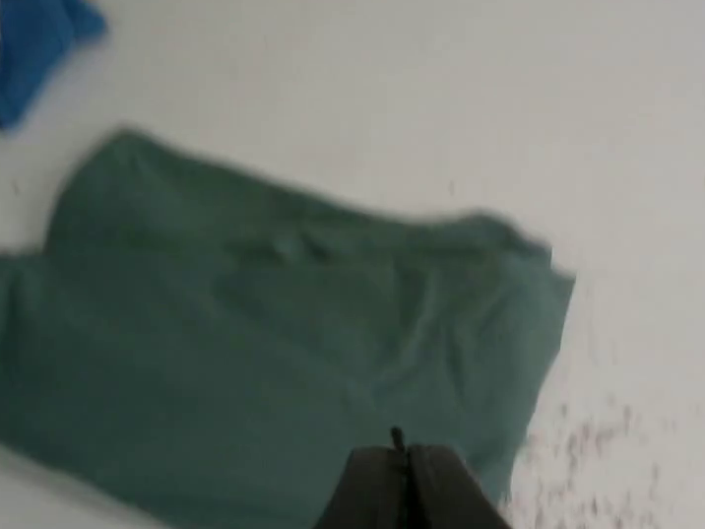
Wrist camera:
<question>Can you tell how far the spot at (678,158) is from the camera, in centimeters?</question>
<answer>About 54.2 centimeters.</answer>
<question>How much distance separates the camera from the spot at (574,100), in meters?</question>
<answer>About 0.576 meters.</answer>
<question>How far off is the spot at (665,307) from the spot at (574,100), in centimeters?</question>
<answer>About 15.7 centimeters.</answer>
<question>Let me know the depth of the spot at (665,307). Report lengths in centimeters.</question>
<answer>About 49.3 centimeters.</answer>
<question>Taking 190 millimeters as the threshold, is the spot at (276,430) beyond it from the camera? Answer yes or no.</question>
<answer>Yes.</answer>
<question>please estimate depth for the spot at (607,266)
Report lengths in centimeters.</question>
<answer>About 51.2 centimeters.</answer>
